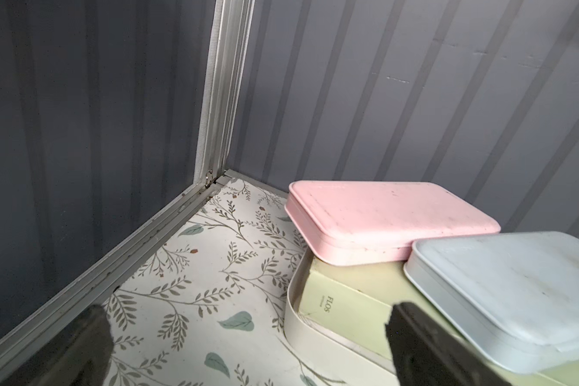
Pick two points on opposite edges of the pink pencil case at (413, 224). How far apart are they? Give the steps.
Actual size ≈ 19.7 cm
Endpoints: (294, 223), (499, 225)
Apparent size = √((499 - 294)² + (225 - 223)²) = 205 px
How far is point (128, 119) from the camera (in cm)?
32.1
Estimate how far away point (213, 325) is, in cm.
25.7
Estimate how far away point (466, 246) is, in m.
0.23
